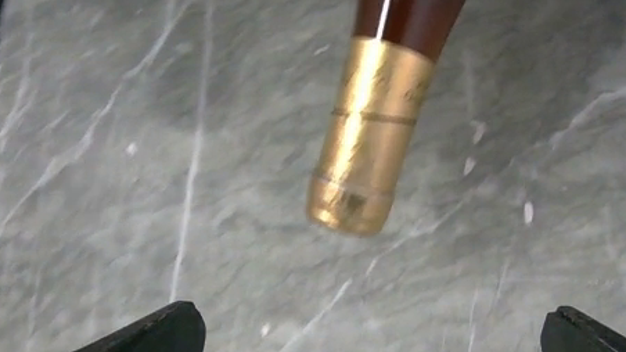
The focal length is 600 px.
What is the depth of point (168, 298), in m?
0.29
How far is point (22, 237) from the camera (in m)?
0.30
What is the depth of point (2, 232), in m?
0.30
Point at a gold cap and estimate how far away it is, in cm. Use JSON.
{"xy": [389, 69], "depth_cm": 18.6}
